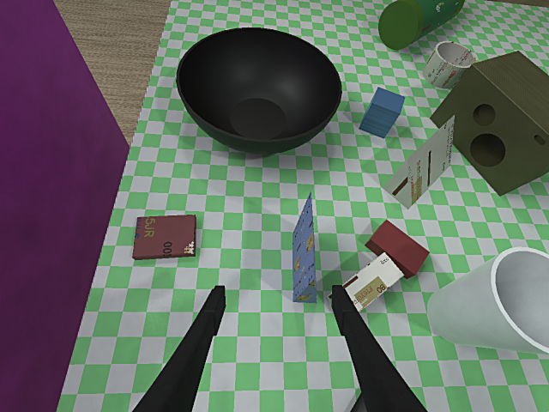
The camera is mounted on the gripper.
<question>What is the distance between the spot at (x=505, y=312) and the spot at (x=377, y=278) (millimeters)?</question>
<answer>89</answer>
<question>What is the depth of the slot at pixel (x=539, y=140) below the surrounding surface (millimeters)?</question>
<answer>5</answer>
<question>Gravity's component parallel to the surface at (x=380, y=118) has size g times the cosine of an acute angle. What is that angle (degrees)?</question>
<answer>0</answer>
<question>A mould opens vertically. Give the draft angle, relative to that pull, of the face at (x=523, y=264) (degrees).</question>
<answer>7</answer>
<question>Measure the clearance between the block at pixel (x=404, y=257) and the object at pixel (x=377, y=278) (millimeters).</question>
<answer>8</answer>
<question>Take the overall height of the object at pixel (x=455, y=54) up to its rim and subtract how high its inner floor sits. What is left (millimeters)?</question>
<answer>33</answer>
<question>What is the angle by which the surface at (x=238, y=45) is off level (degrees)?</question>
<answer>70</answer>
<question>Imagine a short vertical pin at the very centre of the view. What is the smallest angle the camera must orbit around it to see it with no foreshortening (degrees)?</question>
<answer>62</answer>
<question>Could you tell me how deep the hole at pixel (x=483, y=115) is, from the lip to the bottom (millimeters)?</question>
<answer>10</answer>
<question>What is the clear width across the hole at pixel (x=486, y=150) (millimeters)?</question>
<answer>40</answer>
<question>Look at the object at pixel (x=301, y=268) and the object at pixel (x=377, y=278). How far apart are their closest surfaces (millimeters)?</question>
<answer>9</answer>
